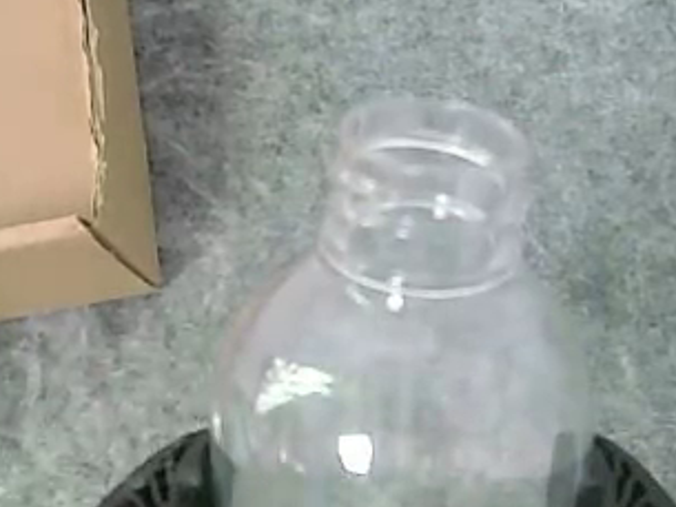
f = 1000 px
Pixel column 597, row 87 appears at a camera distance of 0.251 metres.
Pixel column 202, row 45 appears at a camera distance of 0.272 metres.
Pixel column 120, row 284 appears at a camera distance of 0.242 metres.
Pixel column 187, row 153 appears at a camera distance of 0.265 metres.
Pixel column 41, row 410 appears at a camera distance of 0.257 metres.
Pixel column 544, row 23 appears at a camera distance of 0.257 metres.
